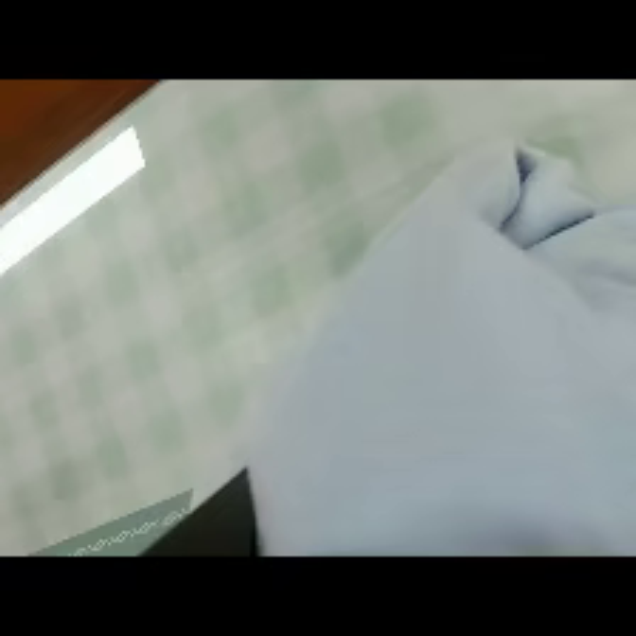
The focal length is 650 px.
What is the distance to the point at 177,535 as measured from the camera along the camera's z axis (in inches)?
5.53

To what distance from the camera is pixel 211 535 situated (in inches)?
5.47
